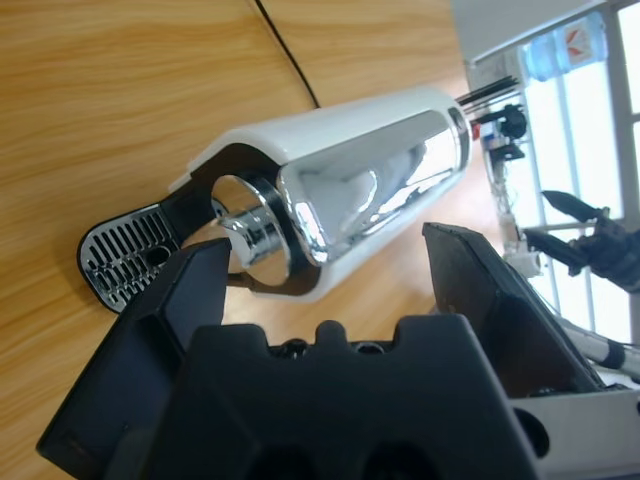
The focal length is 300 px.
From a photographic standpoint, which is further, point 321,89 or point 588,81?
point 588,81

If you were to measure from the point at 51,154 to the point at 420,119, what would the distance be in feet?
0.927

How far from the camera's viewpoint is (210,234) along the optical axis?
0.493ft

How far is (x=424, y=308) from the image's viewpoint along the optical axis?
60.4cm

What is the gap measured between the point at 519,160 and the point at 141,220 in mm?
2816

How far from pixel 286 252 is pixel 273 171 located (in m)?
0.041

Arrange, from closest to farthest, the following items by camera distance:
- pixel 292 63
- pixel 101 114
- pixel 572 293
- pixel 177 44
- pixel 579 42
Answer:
pixel 101 114 → pixel 177 44 → pixel 292 63 → pixel 579 42 → pixel 572 293

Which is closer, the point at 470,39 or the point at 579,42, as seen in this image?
the point at 579,42

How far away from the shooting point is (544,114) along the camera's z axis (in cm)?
216.2

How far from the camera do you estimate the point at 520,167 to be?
93.82 inches

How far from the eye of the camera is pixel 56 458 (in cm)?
5.5

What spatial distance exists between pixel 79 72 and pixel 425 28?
664 mm

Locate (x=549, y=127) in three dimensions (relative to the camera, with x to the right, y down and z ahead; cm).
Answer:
(166.0, -98.1, 218.2)

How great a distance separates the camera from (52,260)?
0.748 ft

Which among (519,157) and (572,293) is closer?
(519,157)

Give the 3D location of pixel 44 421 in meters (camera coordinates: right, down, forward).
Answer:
(-0.217, 0.125, 0.221)

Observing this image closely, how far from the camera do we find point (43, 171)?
225 mm

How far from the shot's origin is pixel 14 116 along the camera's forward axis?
0.212 meters

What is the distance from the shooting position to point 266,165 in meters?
0.144

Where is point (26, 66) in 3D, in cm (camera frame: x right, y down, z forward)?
(-23.1, -14.9, 21.6)

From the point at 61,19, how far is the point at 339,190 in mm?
287

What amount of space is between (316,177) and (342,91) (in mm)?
377

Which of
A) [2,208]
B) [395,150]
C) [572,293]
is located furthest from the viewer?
[572,293]
